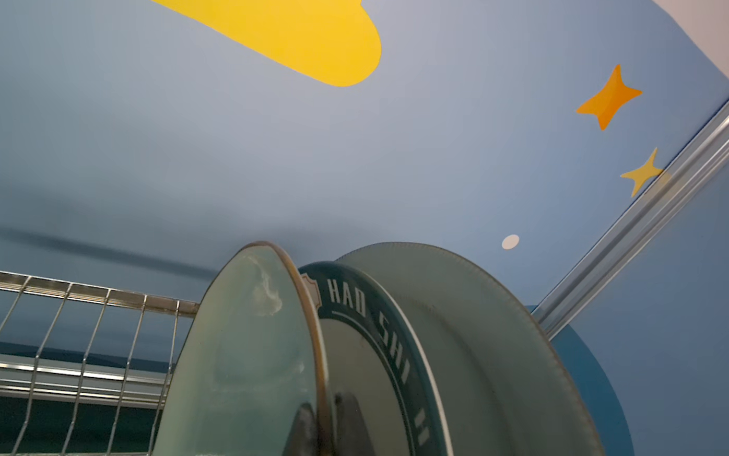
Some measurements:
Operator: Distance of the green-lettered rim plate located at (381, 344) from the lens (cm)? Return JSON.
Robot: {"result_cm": 15.0}
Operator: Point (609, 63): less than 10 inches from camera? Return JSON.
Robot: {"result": false}
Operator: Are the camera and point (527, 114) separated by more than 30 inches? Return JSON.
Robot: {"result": false}
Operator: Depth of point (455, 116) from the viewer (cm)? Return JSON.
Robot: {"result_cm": 39.4}
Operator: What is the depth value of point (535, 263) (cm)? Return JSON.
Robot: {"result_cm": 57.5}
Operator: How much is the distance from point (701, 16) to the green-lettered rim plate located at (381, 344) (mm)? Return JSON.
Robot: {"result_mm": 483}
